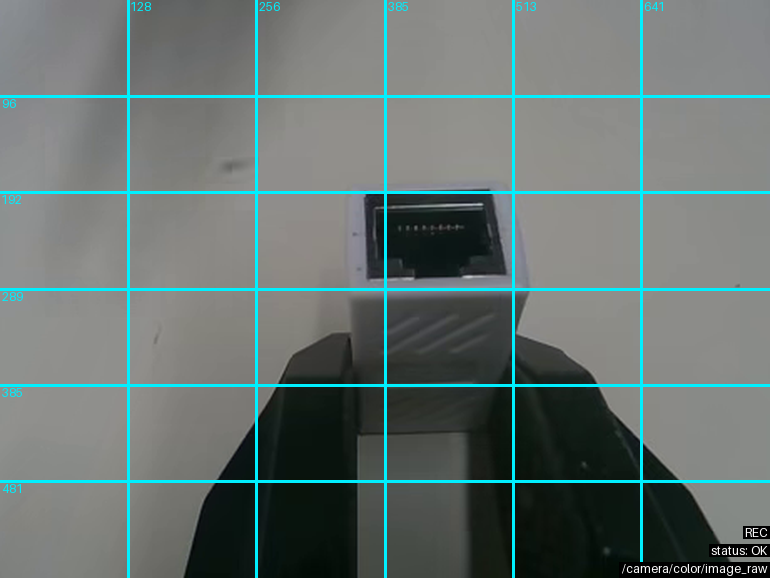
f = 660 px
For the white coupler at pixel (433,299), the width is 0.02 m.
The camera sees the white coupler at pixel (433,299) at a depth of 0.07 m.
